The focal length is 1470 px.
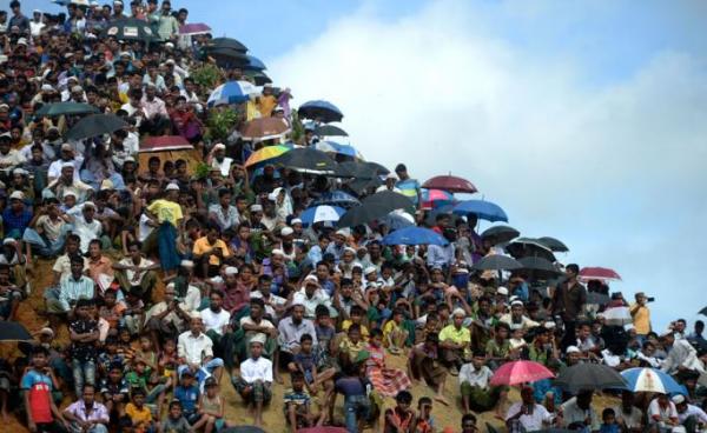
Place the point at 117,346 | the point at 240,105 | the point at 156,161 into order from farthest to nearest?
1. the point at 240,105
2. the point at 156,161
3. the point at 117,346

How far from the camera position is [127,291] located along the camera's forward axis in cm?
2417

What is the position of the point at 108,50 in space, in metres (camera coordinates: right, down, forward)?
(-5.92, -4.04, 35.69)

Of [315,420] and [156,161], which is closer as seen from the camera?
[315,420]

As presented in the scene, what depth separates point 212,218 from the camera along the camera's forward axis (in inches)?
1070

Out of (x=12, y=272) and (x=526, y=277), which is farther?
(x=526, y=277)

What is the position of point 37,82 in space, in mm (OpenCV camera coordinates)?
(-6872, -2905, 32031)

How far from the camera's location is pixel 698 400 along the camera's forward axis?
27.4 meters

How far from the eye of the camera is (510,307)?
27328 mm

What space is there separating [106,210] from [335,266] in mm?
4190

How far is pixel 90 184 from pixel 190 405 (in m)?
7.34

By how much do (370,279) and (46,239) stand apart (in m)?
5.77

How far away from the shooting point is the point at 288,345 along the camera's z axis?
23.6 m

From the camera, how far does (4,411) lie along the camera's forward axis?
69.2 feet

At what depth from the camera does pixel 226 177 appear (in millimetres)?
29703

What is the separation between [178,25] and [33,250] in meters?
17.1

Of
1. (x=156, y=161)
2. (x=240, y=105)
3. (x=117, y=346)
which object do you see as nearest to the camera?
(x=117, y=346)

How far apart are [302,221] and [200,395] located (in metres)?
7.62

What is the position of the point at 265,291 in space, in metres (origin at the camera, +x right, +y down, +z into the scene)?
(-1.45, 1.23, 24.31)

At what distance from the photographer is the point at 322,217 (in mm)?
28656

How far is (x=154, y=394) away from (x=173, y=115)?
11.7m

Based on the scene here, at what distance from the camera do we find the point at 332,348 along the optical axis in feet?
77.3

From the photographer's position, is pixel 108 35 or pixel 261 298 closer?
pixel 261 298
